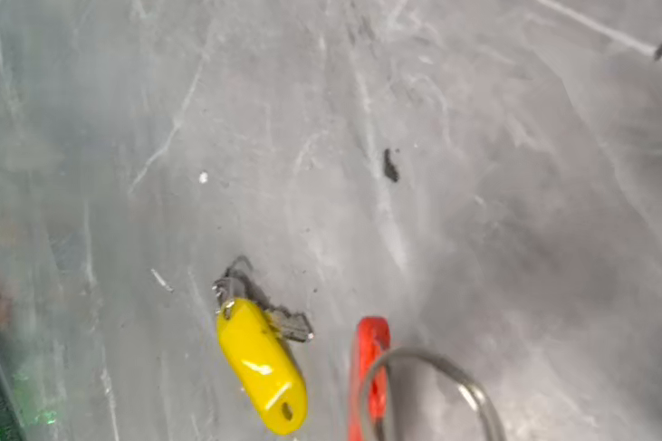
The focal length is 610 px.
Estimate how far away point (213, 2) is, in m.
0.225
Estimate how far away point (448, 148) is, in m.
0.156
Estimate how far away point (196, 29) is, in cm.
23.3
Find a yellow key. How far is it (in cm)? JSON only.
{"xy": [254, 349], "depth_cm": 20.4}
